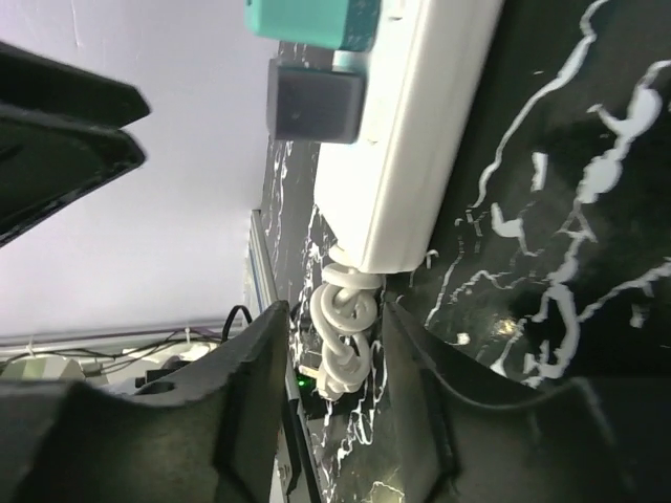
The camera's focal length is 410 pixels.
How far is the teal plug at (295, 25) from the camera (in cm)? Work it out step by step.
Actual size ≈ 4.6 cm
Opposite edges: (246, 25), (376, 25)
Apparent size = 376 - 246 = 130 px
Distance from the camera = focal length * actual size / apparent size = 410 * 4.6 / 130 = 14.5 cm
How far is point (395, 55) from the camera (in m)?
0.137
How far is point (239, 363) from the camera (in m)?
0.089
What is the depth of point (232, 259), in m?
0.740
